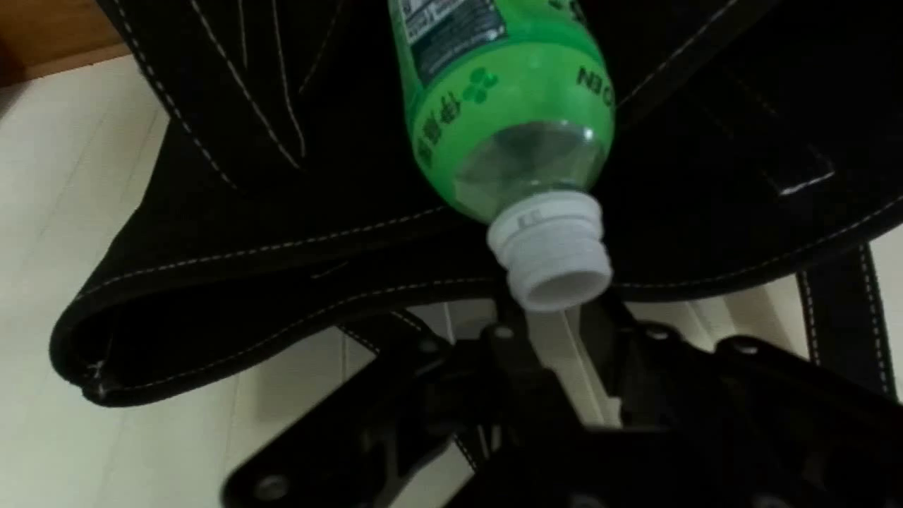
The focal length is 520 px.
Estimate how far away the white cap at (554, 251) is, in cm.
13.9
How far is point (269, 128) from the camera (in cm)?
19.6
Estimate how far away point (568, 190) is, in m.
0.14
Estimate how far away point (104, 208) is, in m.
0.57
